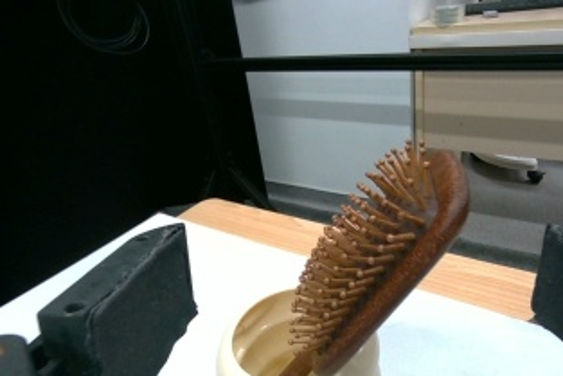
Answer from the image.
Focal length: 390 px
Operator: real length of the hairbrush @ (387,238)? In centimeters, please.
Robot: 12.2 cm
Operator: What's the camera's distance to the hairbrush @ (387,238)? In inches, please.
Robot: 6.4 in
